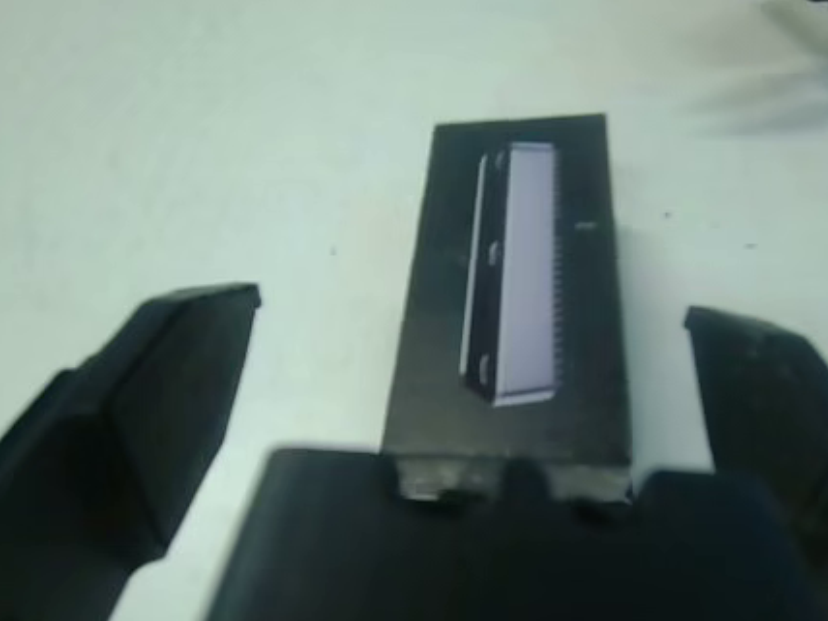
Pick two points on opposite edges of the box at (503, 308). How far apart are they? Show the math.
Actual size ≈ 5.3 cm
Endpoints: (405, 308), (620, 308)
Size in the image = 620 − 405 = 215 px
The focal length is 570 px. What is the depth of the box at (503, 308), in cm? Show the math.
Depth = focal length × actual size ÷ size in the image = 570 × 5.3 ÷ 215 = 14.1 cm
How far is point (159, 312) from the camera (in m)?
0.09
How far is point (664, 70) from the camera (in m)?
0.26
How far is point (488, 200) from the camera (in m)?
0.16
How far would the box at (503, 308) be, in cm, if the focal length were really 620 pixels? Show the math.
Depth = focal length × actual size ÷ size in the image = 620 × 5.3 ÷ 215 = 15.3 cm
